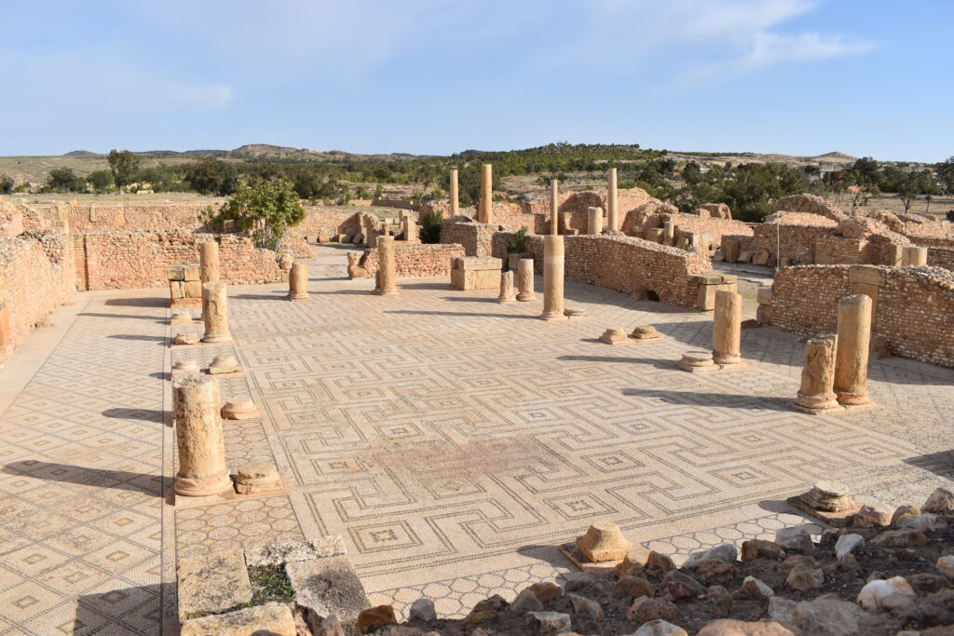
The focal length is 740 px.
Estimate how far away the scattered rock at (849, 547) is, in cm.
394.7
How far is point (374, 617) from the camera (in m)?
3.777
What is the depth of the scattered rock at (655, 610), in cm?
346.1
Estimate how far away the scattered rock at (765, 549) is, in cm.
431.2
